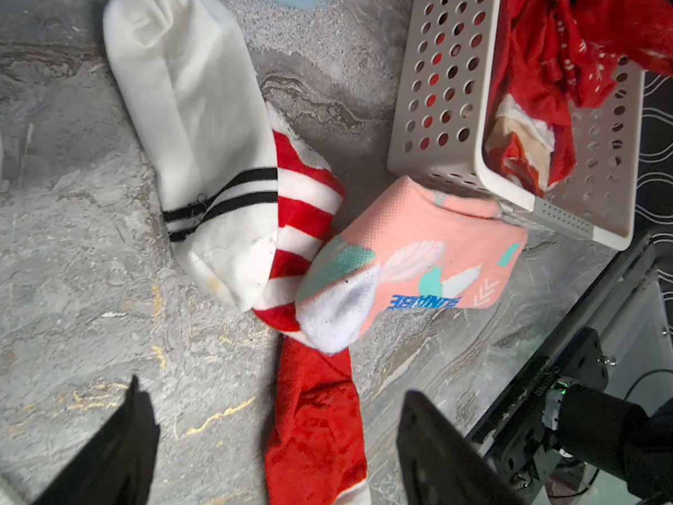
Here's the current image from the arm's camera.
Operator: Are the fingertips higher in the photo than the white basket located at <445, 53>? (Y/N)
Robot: N.
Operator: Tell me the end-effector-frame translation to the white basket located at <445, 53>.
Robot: Right 11.4 centimeters / up 5.4 centimeters / forward 21.5 centimeters.
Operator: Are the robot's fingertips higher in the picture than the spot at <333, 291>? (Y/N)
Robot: N.
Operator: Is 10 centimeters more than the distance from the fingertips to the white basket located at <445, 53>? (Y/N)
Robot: N.
